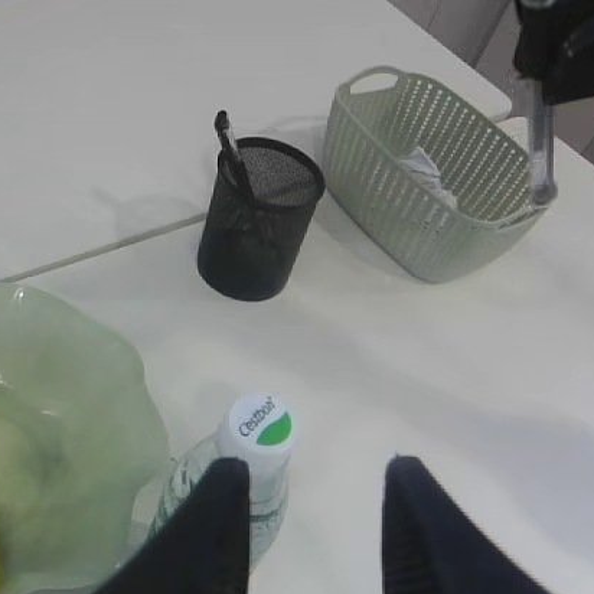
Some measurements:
What is the depth value of the basket at (437,241)? No need to be exact. Answer: Roughly 25 inches.
Quick one: depth of the wavy green plate at (71,433)? No need to be exact. Answer: The camera is 18 inches from the wavy green plate at (71,433).
Give an estimate of the distance between the wavy green plate at (71,433) and the basket at (437,241). No need to be exact. Answer: 14 inches
Would a 5.7 inches slot accommodate the basket at (437,241) widthwise? Answer: no
